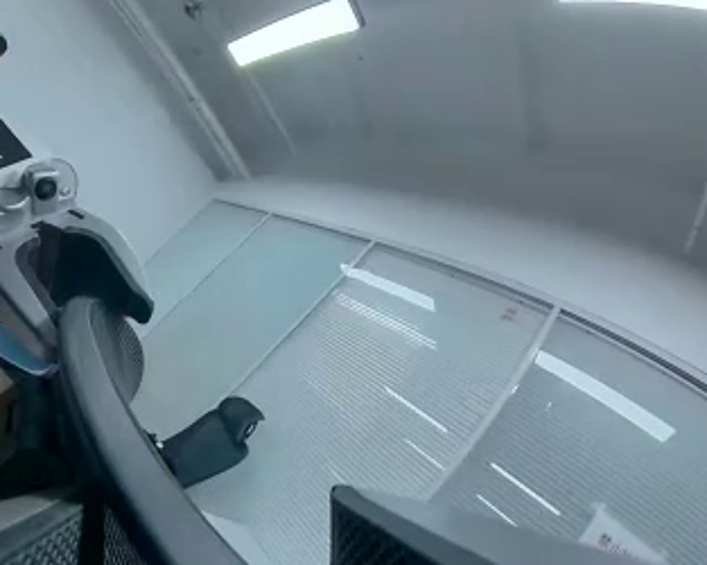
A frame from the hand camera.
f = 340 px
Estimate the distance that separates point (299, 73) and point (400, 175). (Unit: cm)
Somewhere around 149.6 cm.
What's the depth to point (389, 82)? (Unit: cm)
274.3 cm.
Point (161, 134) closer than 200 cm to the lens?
No.
